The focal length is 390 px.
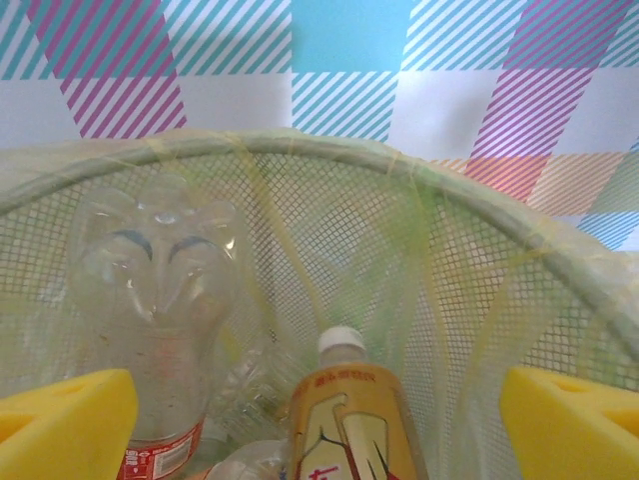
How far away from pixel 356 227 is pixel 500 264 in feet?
0.234

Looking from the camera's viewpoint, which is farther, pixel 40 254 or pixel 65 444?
pixel 40 254

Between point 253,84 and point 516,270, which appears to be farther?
point 253,84

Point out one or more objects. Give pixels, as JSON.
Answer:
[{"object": "clear red-label bottle", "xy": [160, 300]}]

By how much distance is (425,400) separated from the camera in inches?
8.87

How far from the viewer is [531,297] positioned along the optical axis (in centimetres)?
14.9

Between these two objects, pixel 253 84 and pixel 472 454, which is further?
pixel 253 84

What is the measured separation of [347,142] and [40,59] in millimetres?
245

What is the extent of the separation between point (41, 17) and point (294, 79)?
0.175 metres

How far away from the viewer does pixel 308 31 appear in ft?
0.937

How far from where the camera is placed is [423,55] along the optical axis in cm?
30.8

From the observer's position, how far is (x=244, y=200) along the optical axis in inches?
7.93

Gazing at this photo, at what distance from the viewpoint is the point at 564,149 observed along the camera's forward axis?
39.2 cm

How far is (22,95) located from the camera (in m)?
0.292

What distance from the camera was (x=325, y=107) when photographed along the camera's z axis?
330mm

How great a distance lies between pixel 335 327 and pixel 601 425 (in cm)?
19.5

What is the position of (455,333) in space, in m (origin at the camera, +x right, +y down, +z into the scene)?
(0.068, 0.044, 0.187)

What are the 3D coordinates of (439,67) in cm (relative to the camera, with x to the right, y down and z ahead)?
(10.2, -14.1, 31.7)
